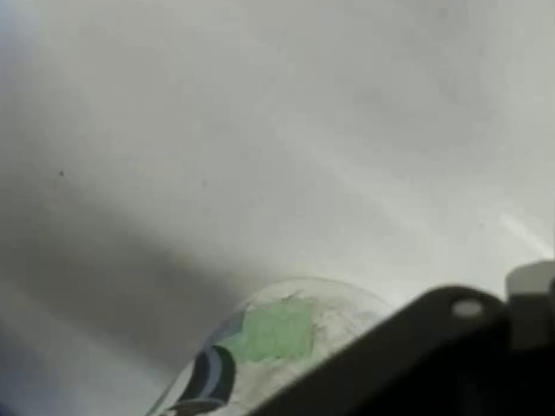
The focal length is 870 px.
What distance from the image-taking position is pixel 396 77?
204mm

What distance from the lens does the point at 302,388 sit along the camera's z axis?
10.6cm

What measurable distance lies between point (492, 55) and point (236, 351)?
9.2 centimetres

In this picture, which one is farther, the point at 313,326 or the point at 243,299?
the point at 243,299

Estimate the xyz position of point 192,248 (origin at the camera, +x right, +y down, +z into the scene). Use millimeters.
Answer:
(-22, 11, 249)

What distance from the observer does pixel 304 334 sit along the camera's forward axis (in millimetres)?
219

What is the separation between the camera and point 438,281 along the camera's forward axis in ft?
0.759

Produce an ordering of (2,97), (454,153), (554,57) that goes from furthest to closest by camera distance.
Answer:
1. (2,97)
2. (454,153)
3. (554,57)

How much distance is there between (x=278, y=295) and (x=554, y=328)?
12.7 centimetres

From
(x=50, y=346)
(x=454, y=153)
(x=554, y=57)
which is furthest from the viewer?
(x=50, y=346)

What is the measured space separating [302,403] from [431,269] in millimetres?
132

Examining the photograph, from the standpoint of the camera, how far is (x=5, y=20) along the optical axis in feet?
0.754

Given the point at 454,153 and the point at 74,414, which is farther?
the point at 74,414

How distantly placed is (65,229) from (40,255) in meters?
0.013

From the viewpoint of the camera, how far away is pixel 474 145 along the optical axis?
0.207 meters

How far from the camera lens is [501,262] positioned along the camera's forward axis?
0.222 metres

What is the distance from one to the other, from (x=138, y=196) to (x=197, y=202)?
1.6cm

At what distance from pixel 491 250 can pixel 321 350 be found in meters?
0.050

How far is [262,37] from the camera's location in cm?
21.0

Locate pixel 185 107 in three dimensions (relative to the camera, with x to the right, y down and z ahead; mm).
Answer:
(-22, -25, 227)

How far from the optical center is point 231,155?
0.755ft

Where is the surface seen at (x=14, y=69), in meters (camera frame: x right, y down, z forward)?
(-0.064, -0.035, 0.236)
